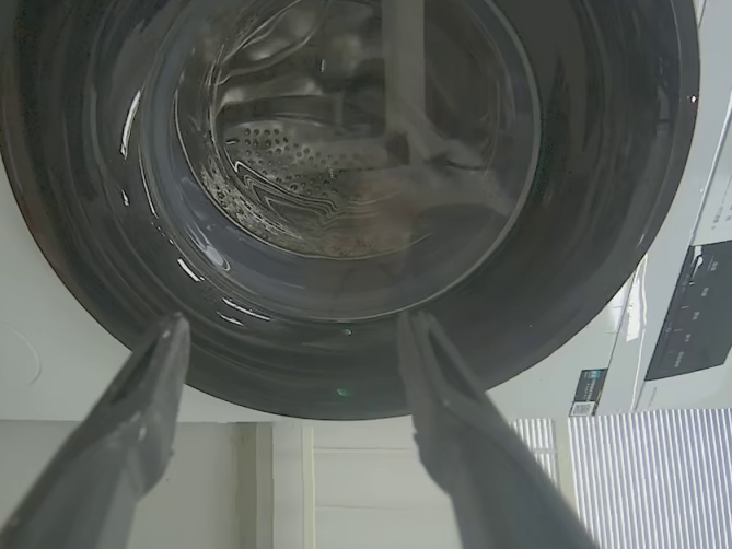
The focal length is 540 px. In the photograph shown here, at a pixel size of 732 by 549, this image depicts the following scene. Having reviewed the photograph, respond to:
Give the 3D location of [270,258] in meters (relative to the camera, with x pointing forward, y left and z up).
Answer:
(0.530, 0.095, 0.016)

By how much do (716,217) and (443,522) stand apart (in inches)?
69.34

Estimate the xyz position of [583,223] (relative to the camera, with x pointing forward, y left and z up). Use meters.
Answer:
(0.437, -0.165, 0.039)

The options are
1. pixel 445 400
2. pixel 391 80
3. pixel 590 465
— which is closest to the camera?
pixel 445 400

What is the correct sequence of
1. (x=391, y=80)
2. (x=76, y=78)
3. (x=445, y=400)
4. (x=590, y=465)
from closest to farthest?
(x=445, y=400) < (x=76, y=78) < (x=391, y=80) < (x=590, y=465)

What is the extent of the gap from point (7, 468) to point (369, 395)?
54.1cm

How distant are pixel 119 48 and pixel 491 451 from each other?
1.304 ft

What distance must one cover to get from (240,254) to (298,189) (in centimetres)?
8.3

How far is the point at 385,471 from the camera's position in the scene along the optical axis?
2.026 meters

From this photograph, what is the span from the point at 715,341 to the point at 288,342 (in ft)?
1.369

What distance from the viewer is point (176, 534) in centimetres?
122.6

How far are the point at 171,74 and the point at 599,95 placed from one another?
12.42 inches

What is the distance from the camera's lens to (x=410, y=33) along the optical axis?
41.9cm

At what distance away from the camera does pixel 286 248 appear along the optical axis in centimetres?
53.4

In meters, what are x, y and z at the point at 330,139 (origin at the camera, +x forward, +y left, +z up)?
(0.482, 0.032, 0.120)

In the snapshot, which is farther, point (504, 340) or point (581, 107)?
point (504, 340)

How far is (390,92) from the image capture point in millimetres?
454

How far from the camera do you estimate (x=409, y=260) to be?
51.2cm

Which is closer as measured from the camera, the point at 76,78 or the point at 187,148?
the point at 76,78

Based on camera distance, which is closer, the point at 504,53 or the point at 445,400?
the point at 445,400

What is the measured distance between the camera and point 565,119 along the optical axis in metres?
0.410

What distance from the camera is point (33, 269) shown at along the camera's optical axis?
487 mm

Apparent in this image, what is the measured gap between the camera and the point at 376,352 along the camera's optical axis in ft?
1.669
